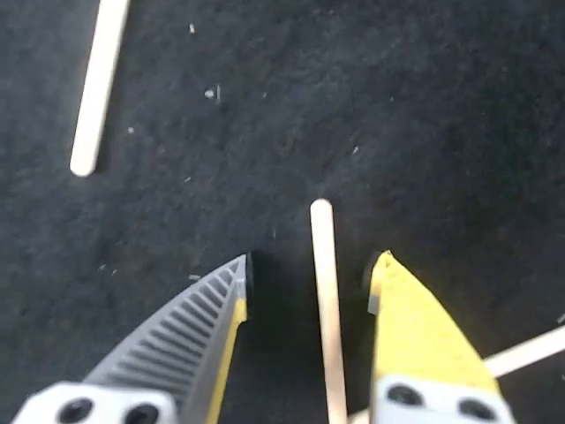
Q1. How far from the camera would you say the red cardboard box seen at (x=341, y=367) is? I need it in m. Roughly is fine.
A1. Not in this picture

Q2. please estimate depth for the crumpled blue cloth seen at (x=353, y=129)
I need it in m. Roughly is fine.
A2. Not visible

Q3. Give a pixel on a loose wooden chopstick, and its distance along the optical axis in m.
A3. (x=324, y=300), 0.12m

